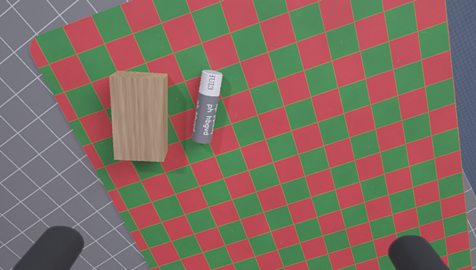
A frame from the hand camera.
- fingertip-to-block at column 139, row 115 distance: 20.9 centimetres
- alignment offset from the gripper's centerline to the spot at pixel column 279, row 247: right by 4.5 centimetres / down by 18.3 centimetres
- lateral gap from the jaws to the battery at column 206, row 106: left by 2.9 centimetres
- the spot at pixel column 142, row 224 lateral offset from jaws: left by 10.4 centimetres
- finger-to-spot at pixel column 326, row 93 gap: 23.9 centimetres
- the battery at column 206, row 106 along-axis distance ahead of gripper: 20.0 centimetres
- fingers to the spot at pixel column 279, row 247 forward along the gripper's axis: 22.3 centimetres
